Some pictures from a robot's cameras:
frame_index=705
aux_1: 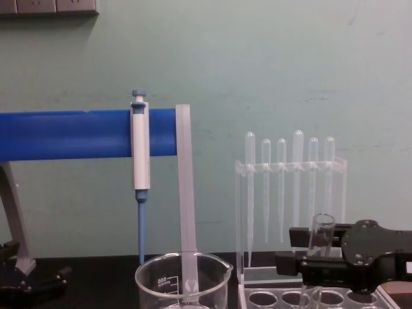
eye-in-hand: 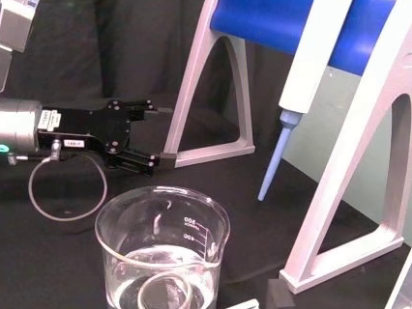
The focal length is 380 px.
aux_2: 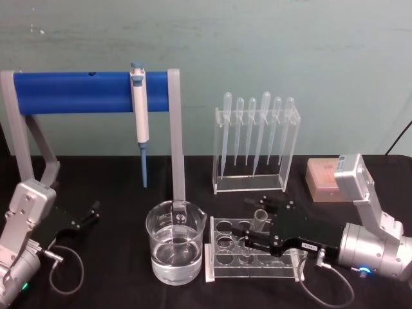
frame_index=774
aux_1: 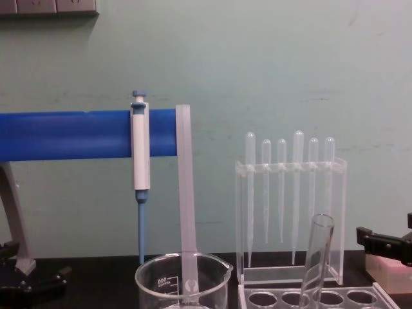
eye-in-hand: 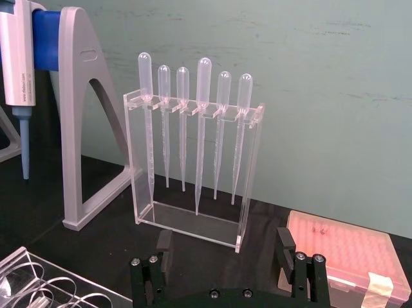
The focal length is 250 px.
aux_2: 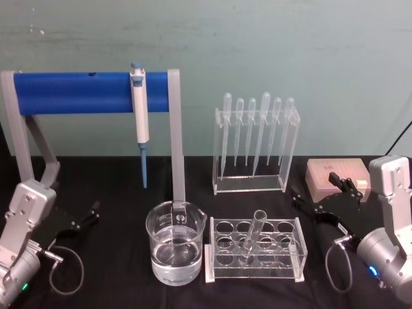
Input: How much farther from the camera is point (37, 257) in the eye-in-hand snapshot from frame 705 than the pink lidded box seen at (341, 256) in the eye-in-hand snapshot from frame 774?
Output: 125 millimetres
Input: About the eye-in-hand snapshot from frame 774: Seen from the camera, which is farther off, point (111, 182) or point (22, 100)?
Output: point (111, 182)
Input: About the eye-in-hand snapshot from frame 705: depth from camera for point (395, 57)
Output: 298 millimetres
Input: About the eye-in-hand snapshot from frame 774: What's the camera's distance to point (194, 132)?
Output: 791 millimetres
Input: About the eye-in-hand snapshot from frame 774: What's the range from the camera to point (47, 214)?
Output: 388 millimetres
